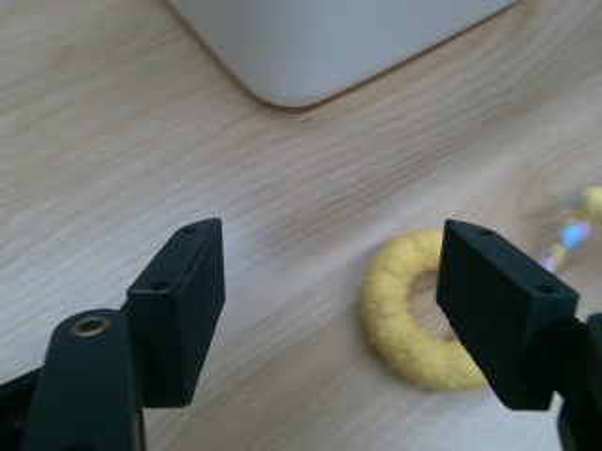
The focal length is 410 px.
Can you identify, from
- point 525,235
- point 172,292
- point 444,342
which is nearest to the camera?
point 172,292

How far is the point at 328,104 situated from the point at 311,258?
0.316ft

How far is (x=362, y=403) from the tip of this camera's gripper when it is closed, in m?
0.085

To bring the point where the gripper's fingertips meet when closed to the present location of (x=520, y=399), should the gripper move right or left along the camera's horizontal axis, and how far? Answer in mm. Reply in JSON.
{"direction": "right", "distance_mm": 33}

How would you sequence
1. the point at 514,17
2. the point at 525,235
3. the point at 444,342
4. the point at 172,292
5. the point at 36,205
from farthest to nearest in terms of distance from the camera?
the point at 514,17, the point at 525,235, the point at 36,205, the point at 444,342, the point at 172,292

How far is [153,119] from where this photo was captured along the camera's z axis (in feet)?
0.715

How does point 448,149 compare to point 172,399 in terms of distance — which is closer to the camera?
point 172,399

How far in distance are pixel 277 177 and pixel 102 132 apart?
9.5 cm

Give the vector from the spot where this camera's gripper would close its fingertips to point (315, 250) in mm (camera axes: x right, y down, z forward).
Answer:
(-1, 4, 80)

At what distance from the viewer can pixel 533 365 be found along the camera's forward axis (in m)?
0.073

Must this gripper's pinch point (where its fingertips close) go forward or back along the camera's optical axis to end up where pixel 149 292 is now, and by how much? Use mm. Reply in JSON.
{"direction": "back", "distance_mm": 44}

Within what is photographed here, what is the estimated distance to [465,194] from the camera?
21.8 centimetres

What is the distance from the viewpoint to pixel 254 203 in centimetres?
20.2

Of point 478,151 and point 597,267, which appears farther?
point 478,151

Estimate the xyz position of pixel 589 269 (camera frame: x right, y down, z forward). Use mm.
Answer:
(143, 22, 204)

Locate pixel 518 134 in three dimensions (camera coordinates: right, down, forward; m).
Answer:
(0.127, -0.054, 0.241)

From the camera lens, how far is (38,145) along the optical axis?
203 millimetres

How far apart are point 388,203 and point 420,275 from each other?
0.040m

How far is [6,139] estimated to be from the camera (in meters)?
0.203

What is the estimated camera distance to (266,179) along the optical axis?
0.209m

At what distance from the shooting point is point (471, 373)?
0.158 m

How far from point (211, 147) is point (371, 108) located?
9.5cm

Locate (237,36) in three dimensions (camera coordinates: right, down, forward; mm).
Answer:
(-30, -90, 193)

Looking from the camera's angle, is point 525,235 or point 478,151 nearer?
point 525,235

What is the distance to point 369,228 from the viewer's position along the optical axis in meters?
0.202

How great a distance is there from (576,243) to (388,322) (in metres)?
0.105

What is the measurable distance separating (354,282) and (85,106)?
0.558 feet
